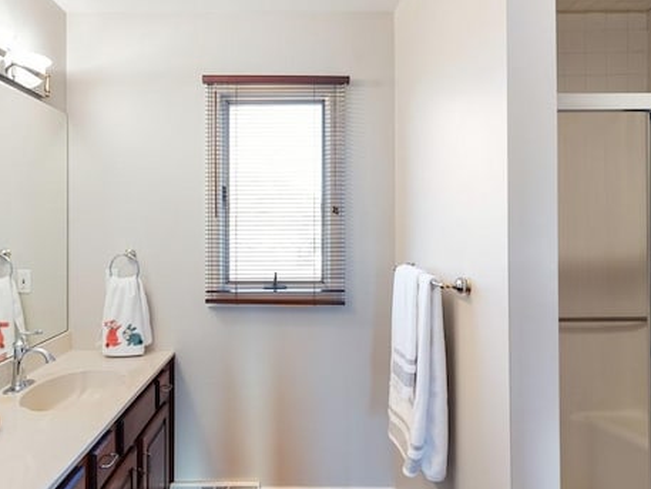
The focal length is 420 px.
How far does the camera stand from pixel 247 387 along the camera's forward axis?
2150 millimetres

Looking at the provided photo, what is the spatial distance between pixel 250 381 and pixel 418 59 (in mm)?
1703

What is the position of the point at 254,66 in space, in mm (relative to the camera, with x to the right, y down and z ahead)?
(-348, -886, 2124)

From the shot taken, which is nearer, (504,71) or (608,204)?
(504,71)

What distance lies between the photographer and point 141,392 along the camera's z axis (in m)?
1.69

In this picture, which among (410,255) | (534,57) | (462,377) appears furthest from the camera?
(410,255)

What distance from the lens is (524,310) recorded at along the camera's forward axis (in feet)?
3.25

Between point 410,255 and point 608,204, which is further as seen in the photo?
point 410,255

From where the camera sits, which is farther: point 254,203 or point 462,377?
point 254,203

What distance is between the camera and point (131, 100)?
7.02ft

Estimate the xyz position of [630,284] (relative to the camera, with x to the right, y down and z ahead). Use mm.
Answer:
(1054, 138, 1380)

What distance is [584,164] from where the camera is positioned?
1.39m

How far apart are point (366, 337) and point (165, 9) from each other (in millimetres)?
1888

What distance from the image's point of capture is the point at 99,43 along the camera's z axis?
215 cm

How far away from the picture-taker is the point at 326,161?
2.12 metres

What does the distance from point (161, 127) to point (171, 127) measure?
0.16 feet

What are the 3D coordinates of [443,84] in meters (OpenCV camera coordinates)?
(0.41, -0.55, 1.44)

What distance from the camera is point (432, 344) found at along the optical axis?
134cm

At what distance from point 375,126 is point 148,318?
1469 mm

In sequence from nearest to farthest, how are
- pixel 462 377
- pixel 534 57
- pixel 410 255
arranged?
1. pixel 534 57
2. pixel 462 377
3. pixel 410 255

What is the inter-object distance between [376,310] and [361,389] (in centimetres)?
42

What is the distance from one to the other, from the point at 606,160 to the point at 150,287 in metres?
2.04

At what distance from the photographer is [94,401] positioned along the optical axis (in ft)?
4.90
